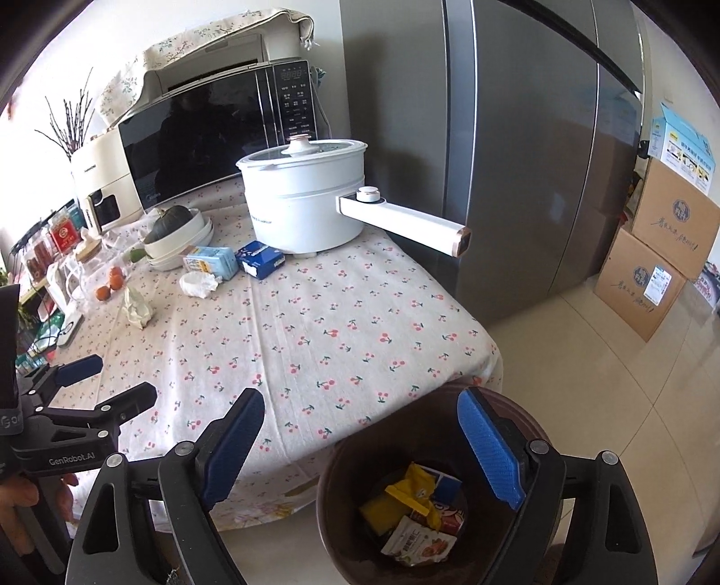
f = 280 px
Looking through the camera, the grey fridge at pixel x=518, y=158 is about 368 mm away.
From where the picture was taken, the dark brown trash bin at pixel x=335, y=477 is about 250 mm away.
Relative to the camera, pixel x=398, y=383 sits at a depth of 273 mm.
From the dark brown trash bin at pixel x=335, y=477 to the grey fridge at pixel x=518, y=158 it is 545 mm.
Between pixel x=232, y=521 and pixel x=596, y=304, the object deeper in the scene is pixel x=596, y=304.
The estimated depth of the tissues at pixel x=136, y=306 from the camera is 343 mm.
